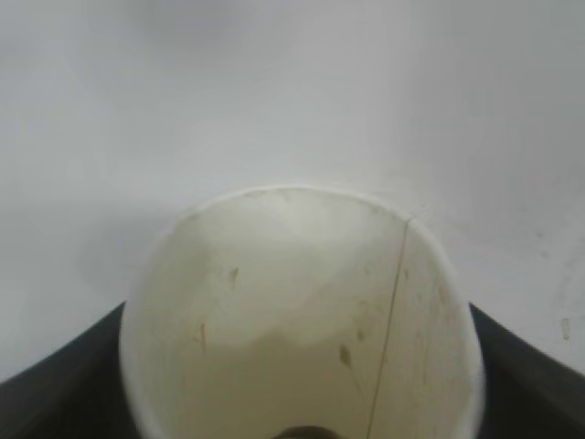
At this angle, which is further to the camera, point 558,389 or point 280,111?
point 280,111

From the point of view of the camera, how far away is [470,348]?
93 mm

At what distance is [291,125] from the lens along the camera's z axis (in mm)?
143

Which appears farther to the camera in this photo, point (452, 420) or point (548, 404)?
point (452, 420)

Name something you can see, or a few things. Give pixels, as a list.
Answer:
- cup [301,311]

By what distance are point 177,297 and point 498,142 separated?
0.340 feet

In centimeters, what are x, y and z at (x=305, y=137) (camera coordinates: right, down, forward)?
(0.2, -2.1, 14.4)

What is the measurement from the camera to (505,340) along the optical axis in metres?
0.091

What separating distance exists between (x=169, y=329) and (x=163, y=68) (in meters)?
0.079

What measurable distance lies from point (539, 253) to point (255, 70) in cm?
11.3

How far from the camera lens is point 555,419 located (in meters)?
0.065

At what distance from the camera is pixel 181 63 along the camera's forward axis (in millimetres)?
142

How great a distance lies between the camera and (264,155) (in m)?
0.150

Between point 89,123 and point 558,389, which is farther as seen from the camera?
point 89,123

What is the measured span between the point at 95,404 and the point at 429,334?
0.073m

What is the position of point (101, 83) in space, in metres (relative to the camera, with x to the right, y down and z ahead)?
(-0.064, -0.040, 0.154)

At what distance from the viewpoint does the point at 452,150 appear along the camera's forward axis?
0.144m

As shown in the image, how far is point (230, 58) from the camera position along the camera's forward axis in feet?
0.451
